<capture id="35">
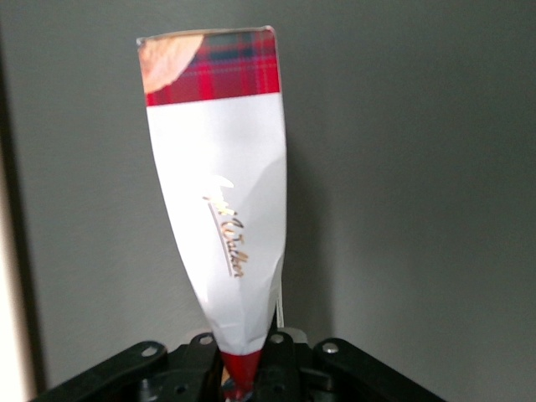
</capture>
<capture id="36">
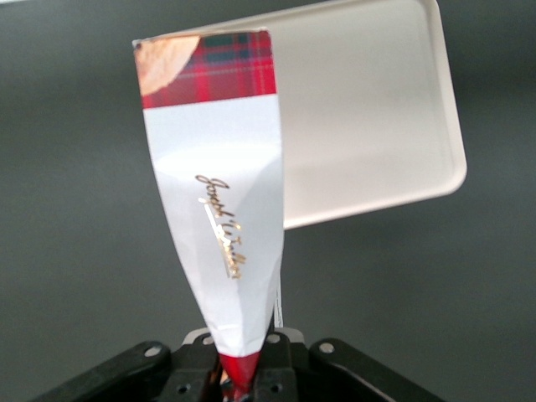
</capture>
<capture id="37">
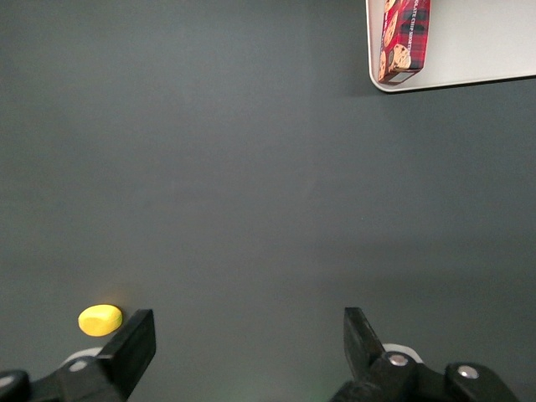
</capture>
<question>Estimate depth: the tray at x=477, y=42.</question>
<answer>0.492 m.</answer>
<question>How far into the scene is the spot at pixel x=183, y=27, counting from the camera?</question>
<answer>0.543 m.</answer>
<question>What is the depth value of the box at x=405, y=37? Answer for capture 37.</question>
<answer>0.432 m.</answer>
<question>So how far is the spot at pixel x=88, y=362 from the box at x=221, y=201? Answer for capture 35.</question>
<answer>0.179 m.</answer>
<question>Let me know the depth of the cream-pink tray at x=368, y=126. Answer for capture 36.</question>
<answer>0.425 m.</answer>
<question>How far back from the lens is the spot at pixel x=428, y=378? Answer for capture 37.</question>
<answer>0.100 m.</answer>
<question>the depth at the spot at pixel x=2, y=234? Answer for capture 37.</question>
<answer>0.650 m.</answer>
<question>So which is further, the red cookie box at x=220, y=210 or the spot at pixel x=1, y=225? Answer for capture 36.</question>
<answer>The spot at pixel x=1, y=225.</answer>
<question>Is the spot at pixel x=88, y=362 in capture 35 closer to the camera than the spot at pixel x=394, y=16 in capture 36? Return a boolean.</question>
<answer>True</answer>
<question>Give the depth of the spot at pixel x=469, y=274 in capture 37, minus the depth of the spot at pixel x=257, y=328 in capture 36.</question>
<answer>0.455 m.</answer>
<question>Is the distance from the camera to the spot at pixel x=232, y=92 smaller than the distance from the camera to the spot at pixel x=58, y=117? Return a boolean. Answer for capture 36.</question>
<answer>True</answer>
